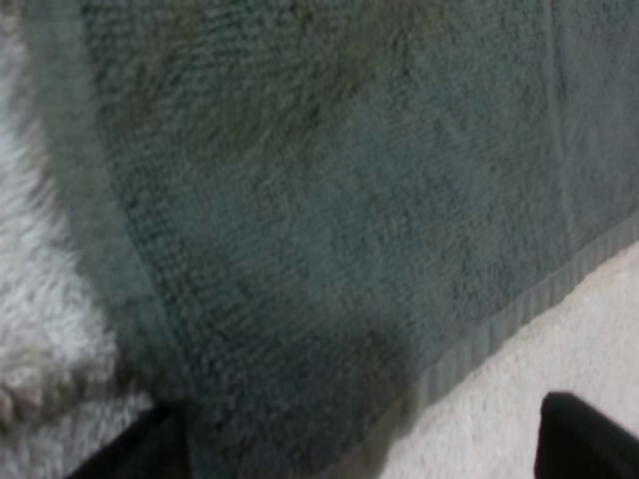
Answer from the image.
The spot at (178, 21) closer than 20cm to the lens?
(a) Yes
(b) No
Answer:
(a)
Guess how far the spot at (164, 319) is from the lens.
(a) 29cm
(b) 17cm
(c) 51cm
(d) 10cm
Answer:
(d)
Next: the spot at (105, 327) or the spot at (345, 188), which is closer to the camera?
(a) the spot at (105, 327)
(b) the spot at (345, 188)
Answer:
(a)
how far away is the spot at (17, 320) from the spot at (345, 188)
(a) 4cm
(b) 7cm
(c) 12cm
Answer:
(b)
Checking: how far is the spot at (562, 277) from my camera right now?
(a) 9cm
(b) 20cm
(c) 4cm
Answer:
(b)
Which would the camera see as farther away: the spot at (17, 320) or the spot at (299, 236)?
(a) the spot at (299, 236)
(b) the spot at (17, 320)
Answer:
(a)
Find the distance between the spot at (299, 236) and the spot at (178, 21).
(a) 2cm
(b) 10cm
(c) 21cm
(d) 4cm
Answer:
(d)
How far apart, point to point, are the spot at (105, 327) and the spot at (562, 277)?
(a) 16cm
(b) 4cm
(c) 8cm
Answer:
(a)
